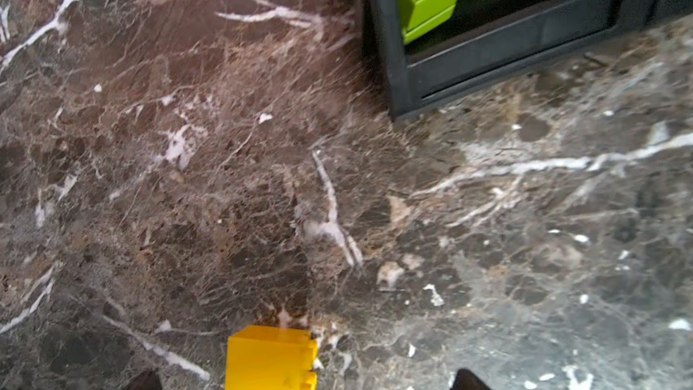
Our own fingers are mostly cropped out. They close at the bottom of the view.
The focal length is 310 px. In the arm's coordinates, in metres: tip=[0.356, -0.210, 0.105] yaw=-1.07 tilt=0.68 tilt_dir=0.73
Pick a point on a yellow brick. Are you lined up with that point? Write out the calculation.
Yellow brick: at (269, 372)
Where the gripper would land if lowered straight down: (328, 334)
Gap right in the image ≈ -0.026 m
Gap up in the image ≈ -0.013 m
Image right, in the arm's axes = (cos(yaw), sin(yaw)) = (cos(-1.07), sin(-1.07)) = (0.480, -0.877)
Image up, in the arm's axes = (-sin(yaw), cos(yaw)) = (0.877, 0.480)
Move = gap right × image right + gap up × image up = -0.026 × (0.480, -0.877) + (-0.013) × (0.877, 0.480) = (-0.024, 0.017) m
New position = tip + move = (0.356, -0.210) + (-0.024, 0.017) = (0.332, -0.193) m
Length of the move = √((-0.024)² + 0.017²) = 0.029 m
Lined up (within 0.02 m)? 0.029 ≥ 0.02, so no
